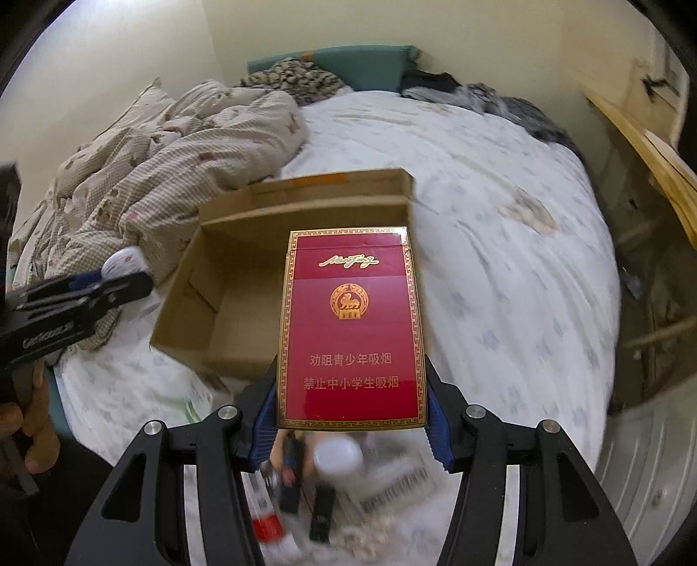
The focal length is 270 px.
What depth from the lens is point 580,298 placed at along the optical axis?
273 millimetres

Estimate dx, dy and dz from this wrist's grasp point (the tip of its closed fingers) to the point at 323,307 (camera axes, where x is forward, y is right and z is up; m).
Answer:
(-0.027, -0.011, 0.030)

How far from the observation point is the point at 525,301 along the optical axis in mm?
292

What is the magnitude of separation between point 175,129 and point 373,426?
0.821 metres

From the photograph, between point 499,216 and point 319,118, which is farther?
point 319,118

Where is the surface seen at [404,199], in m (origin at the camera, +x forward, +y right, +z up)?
(0.288, 0.061, 0.102)

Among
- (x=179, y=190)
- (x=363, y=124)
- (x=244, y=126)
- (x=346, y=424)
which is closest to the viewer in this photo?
(x=346, y=424)

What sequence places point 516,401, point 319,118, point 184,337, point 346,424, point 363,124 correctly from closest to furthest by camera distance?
point 346,424 → point 516,401 → point 184,337 → point 363,124 → point 319,118

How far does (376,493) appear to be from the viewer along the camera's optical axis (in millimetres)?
209

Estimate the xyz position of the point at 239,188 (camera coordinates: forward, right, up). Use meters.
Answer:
(0.465, -0.215, 0.198)

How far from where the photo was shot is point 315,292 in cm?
10.5

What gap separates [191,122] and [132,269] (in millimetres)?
689

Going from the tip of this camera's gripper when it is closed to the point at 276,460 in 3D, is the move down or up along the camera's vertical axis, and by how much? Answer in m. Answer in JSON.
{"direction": "down", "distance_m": 0.119}

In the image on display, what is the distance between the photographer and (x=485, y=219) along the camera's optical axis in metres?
0.378

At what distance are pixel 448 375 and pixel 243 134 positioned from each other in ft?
1.848

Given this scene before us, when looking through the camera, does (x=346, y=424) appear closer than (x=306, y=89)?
Yes

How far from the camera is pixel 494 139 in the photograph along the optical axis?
21.55 inches

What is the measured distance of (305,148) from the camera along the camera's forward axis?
594mm

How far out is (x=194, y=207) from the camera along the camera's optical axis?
0.371 metres

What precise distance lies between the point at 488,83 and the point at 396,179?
725mm

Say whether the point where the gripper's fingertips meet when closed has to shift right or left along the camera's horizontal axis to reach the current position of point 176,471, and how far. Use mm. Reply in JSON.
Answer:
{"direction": "left", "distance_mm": 54}

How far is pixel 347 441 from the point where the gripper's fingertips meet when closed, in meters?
0.102

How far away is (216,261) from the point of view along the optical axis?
1.177ft

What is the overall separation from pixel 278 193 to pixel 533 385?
0.502 metres

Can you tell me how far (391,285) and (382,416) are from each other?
0.050 meters

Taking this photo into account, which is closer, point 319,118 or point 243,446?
point 243,446

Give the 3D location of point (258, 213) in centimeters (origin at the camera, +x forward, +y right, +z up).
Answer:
(31.0, -11.4, 9.4)
